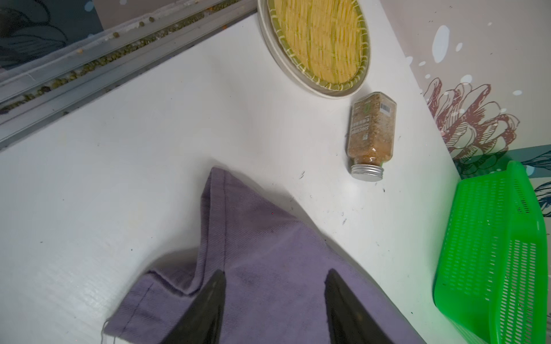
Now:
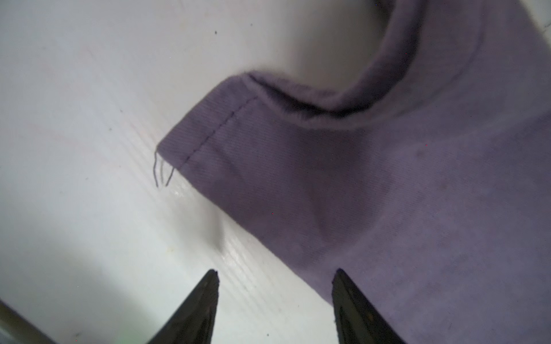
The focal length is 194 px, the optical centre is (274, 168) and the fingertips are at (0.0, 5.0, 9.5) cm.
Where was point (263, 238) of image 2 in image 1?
out of view
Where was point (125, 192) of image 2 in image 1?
out of view
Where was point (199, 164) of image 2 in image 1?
[132, 328]
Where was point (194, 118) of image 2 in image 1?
[125, 304]
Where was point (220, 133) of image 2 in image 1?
[143, 303]
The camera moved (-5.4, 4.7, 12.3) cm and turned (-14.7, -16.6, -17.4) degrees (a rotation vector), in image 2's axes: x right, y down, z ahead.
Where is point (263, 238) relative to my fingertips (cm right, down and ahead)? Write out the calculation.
Match in image 1: out of view, so can't triangulate
Depth by eye ≈ 11.2 cm
Right of the camera ≈ -0.7 cm
Down from the camera ≈ 3.8 cm
From the fingertips = (right, down, depth) - fingertips = (-0.7, 3.8, 11.2) - (0.0, 5.0, 9.5) = (-0.7, -1.2, 1.7) cm
Between the fingers? no
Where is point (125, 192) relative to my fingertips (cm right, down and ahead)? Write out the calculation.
Match in image 1: out of view, so can't triangulate
Depth by eye ≈ 9.4 cm
Right of the camera = (x - centre x) * depth / focal length = (125 - 274) * 9.4 / 194 = -7.2 cm
Down from the camera = (y - centre y) * depth / focal length = (192 - 168) * 9.4 / 194 = 1.2 cm
From the fingertips = (right, down, depth) - fingertips = (-7.2, 1.2, 9.4) - (0.0, 5.0, 9.5) = (-7.2, -3.8, -0.1) cm
Between the fingers? no
